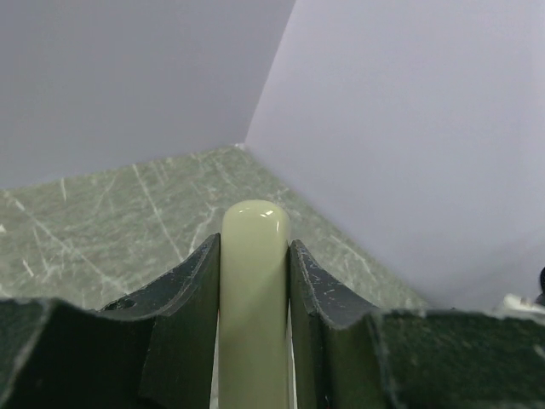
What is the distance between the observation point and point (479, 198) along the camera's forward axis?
0.66m

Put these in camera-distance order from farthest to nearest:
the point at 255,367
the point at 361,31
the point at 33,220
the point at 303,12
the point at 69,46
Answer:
the point at 303,12, the point at 361,31, the point at 33,220, the point at 69,46, the point at 255,367

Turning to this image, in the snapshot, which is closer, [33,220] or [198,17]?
[33,220]

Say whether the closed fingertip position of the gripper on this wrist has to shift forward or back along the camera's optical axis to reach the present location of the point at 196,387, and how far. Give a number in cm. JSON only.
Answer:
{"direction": "back", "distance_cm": 5.8}

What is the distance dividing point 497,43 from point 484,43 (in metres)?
0.02

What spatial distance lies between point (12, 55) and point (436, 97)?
71.7cm

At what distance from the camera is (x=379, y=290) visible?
0.72 metres

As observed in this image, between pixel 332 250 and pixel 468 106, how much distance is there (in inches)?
15.69

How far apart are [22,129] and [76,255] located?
0.22 metres

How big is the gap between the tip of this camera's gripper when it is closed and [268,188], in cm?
72.2

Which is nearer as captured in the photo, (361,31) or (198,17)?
(198,17)

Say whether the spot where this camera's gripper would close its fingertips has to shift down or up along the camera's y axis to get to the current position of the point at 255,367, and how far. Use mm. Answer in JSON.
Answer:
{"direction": "down", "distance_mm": 47}

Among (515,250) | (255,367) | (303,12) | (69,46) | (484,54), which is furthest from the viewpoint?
(303,12)

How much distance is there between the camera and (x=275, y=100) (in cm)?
89.6

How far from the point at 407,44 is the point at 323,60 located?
194mm

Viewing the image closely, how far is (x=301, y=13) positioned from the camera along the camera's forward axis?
77.9 cm

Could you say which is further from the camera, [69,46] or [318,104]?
[318,104]

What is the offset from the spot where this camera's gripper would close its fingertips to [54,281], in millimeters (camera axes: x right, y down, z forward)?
(-307, 91, 327)

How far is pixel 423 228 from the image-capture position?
0.74 m

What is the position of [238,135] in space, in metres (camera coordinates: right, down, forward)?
(-0.097, -0.208, 0.969)

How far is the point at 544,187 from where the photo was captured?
23.20 inches

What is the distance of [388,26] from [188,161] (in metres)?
0.54

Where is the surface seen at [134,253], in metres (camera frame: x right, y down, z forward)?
(-0.232, 0.079, 0.564)

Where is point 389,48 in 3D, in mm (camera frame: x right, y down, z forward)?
(245, -326, 684)

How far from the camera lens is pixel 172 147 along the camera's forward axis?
0.81 m

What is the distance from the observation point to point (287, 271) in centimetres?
13.8

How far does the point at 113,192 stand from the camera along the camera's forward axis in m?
0.65
